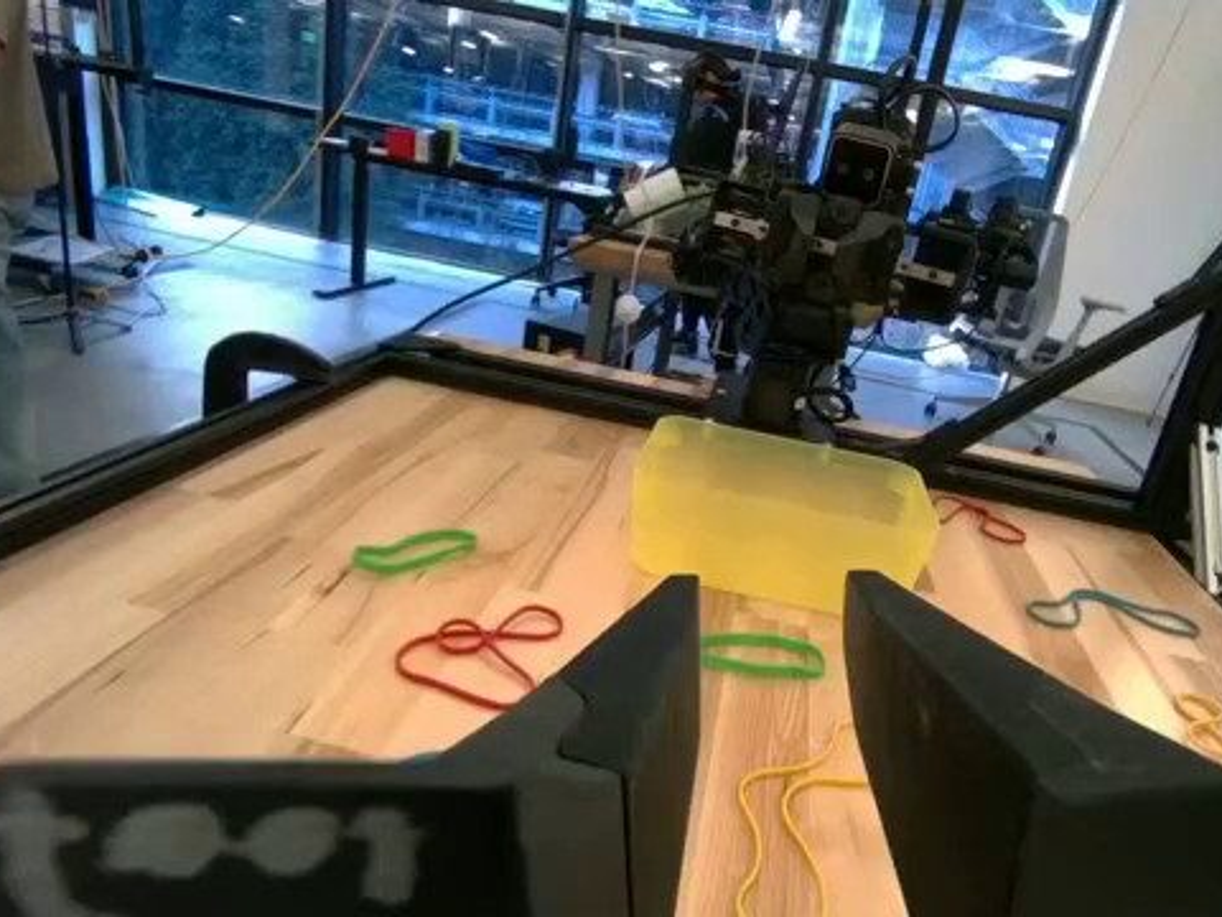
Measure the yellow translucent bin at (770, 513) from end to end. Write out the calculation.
True size ≈ 17.7 cm
Edges: (636, 489), (930, 550)
Apparent size = √((930 − 636)² + (550 − 489)²) = 300 px
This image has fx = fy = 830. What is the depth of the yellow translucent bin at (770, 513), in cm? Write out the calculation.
Distance from the camera = focal length × true size ÷ apparent size = 830 × 17.7 ÷ 300 = 49.0 cm
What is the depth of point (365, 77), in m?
3.849
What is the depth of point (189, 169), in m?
4.174
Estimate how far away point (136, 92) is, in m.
4.092
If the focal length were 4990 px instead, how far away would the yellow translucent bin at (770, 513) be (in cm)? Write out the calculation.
Distance from the camera = focal length × true size ÷ apparent size = 4990 × 17.7 ÷ 300 = 294.4 cm
